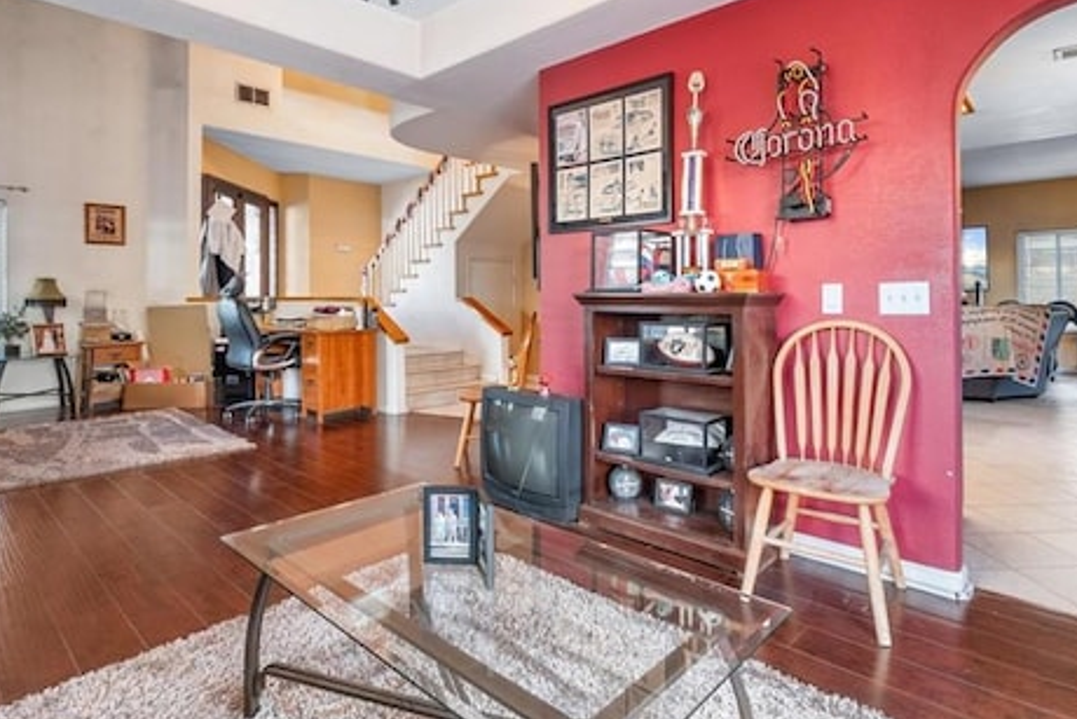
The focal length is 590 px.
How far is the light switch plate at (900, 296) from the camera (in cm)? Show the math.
Edge pixels: (877, 297), (930, 297)
Real size ~ 20.9 cm
Apparent size = 930 - 877 = 53 px
Depth = focal length * real size / apparent size = 590 * 20.9 / 53 = 232.7 cm
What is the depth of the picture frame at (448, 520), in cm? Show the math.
Edge pixels: (452, 485), (452, 564)
Real size ~ 23.2 cm
Apparent size = 564 - 485 = 79 px
Depth = focal length * real size / apparent size = 590 * 23.2 / 79 = 173.3 cm
